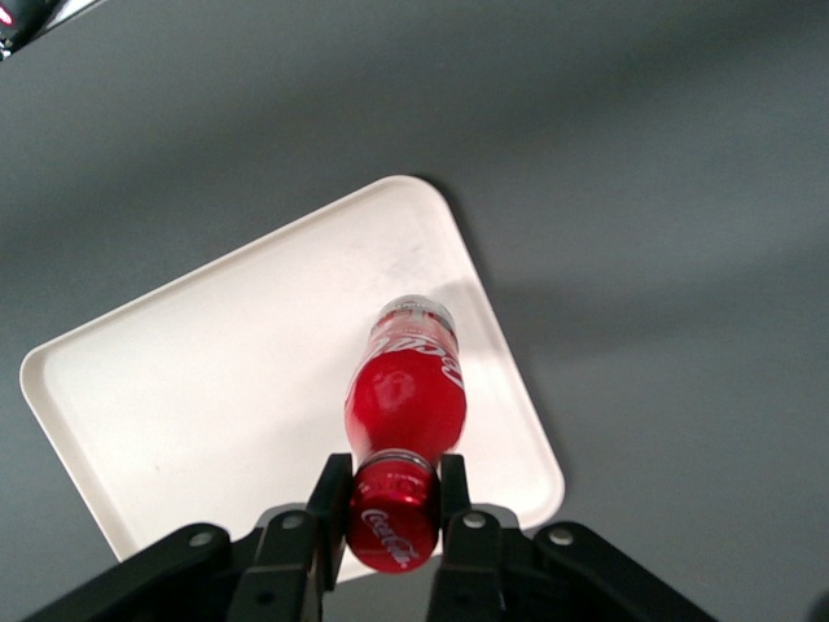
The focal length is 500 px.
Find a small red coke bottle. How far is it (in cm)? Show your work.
Position in the image: (407, 398)
Edge pixels: (344, 420), (454, 445)
Size in the image = sqrt((454 - 344)^2 + (445 - 420)^2) = 113 px
True size ≈ 4.1 cm
Distance from the camera = focal length * true size / size in the image = 500 * 4.1 / 113 = 18.1 cm
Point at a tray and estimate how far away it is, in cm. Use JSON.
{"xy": [188, 407], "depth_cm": 38.1}
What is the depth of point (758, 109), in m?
0.292
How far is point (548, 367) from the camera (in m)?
0.340
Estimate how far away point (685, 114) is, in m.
0.298
